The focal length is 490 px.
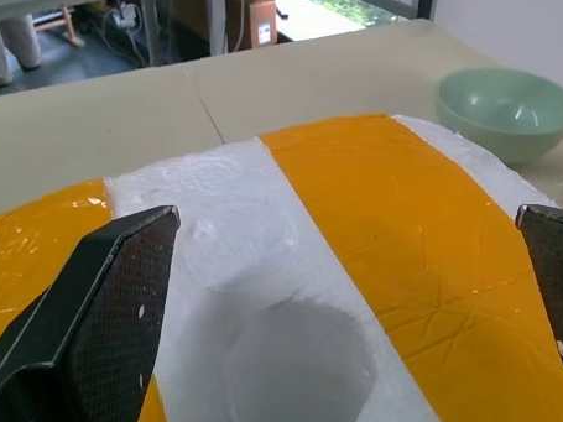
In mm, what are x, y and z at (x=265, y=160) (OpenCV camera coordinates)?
(-5, -17, 168)

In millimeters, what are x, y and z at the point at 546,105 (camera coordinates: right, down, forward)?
(260, -103, 477)

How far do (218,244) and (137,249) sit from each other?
0.05 meters

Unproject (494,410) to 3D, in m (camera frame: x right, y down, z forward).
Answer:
(0.045, 0.042, 0.105)

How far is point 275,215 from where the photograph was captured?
0.474 feet

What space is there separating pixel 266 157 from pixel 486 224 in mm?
74

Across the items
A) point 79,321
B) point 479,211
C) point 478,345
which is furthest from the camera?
point 479,211

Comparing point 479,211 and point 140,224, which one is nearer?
point 140,224

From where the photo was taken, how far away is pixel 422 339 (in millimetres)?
118

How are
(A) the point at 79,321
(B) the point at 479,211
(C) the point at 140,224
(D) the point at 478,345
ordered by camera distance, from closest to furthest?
(A) the point at 79,321 < (C) the point at 140,224 < (D) the point at 478,345 < (B) the point at 479,211

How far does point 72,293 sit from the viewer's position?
68mm

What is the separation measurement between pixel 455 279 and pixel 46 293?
10.2 centimetres

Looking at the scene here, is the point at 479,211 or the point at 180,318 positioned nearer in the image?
the point at 180,318

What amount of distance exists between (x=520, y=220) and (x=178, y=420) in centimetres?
8.4

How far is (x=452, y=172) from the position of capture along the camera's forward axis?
0.17 metres

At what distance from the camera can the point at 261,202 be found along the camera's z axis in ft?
0.49

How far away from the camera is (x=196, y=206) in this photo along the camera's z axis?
0.15 meters

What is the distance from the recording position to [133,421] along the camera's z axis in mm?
76

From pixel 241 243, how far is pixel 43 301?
0.233 ft

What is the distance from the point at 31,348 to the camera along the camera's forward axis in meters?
0.06

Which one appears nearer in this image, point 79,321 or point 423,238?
point 79,321

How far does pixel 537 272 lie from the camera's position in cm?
9.9
